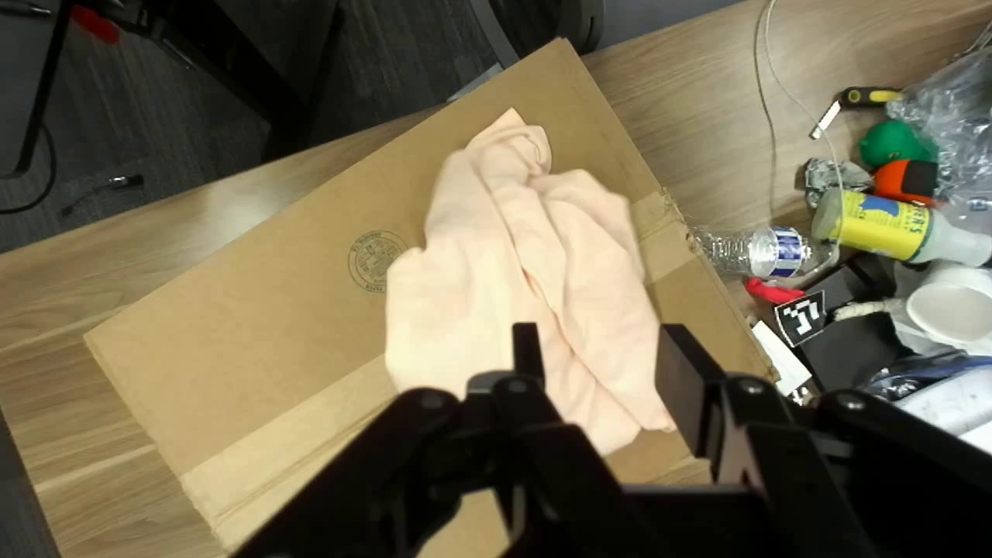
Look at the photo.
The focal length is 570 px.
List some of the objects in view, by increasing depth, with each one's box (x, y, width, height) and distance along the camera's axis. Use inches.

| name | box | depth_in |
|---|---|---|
| peach cloth | [385, 109, 289, 345] | 15.8 |
| flattened cardboard box | [86, 40, 684, 515] | 17.9 |
| white cup | [906, 262, 86, 84] | 26.9 |
| yellow bottle | [812, 188, 180, 79] | 27.3 |
| clear plastic bag | [887, 48, 105, 186] | 28.0 |
| clear plastic water bottle | [694, 226, 132, 52] | 28.3 |
| orange and black object | [874, 160, 64, 47] | 28.3 |
| red plastic object | [746, 277, 60, 28] | 29.1 |
| green ball | [859, 120, 77, 48] | 29.2 |
| orange and black object | [839, 87, 64, 21] | 29.9 |
| yellow and black utility knife | [809, 87, 94, 53] | 30.0 |

